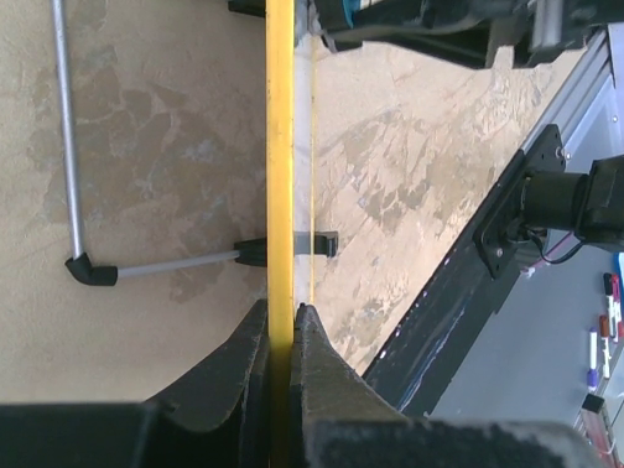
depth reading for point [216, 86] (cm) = 28.0
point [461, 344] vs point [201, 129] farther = point [461, 344]
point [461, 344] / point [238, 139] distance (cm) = 33.8
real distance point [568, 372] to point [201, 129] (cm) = 70.0
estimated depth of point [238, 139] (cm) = 29.6
